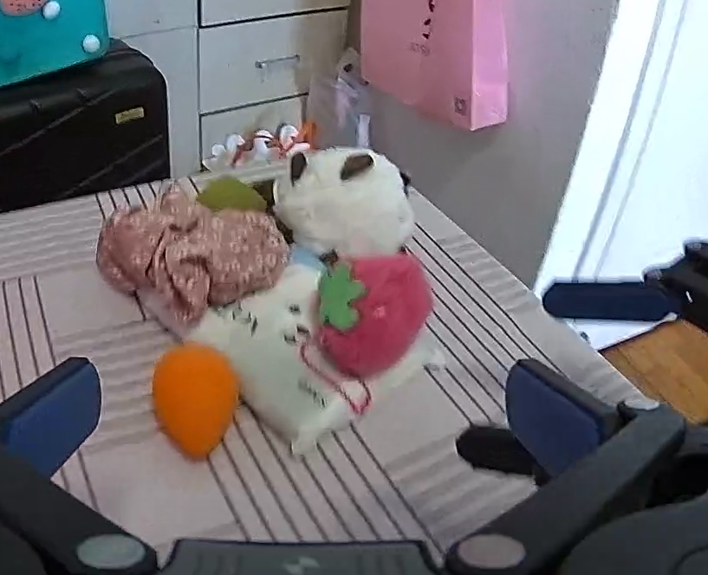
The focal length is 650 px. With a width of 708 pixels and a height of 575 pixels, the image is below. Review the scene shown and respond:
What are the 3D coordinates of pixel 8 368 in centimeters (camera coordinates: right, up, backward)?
(-17.9, -4.6, -30.3)

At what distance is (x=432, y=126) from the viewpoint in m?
1.161

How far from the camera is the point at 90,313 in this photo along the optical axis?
342mm

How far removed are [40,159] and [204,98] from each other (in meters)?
0.448

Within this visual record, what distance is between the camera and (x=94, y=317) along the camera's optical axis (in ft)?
1.119

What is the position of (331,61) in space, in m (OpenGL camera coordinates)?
(-0.045, 0.487, -1.342)

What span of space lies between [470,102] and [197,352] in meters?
0.766

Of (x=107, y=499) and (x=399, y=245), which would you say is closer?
(x=107, y=499)

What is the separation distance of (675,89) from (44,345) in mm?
943

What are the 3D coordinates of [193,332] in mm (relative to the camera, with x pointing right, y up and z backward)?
(-82, -24, -325)

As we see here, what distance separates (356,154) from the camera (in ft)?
1.209

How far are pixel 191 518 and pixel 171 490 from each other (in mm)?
17

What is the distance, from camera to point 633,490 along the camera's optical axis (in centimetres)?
8.2

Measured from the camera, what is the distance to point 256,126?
1337 mm

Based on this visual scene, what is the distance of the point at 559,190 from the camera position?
3.091 ft

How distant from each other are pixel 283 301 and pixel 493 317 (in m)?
0.129

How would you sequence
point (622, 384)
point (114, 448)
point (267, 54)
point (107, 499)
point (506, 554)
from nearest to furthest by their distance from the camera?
point (506, 554), point (107, 499), point (114, 448), point (622, 384), point (267, 54)

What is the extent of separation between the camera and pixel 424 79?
1.025 m

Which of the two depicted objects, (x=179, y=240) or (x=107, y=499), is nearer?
(x=107, y=499)

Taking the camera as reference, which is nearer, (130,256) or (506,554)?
(506,554)

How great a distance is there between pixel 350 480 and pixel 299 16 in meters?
1.138

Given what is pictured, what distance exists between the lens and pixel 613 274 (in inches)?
44.38

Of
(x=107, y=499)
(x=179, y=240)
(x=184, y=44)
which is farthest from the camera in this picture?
(x=184, y=44)
